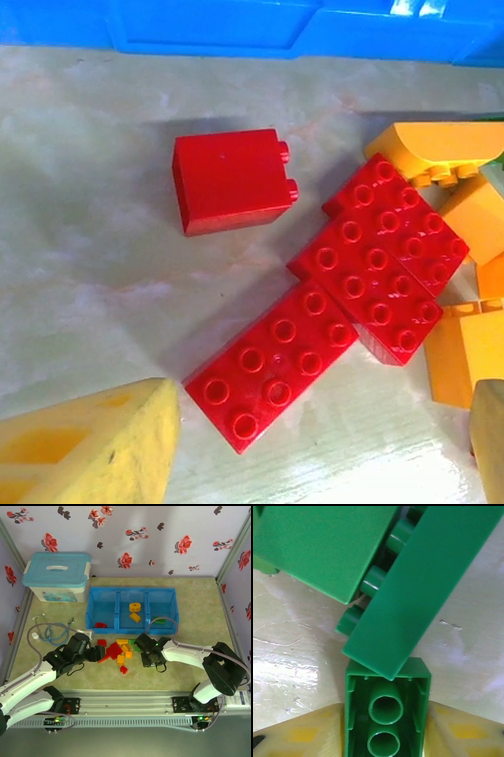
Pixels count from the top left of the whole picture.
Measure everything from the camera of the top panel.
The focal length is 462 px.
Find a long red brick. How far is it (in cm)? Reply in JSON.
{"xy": [277, 365], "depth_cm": 17.3}
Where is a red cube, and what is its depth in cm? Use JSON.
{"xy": [231, 179], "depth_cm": 16.9}
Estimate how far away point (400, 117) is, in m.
0.24
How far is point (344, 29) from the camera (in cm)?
18.5
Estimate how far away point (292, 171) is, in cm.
21.3
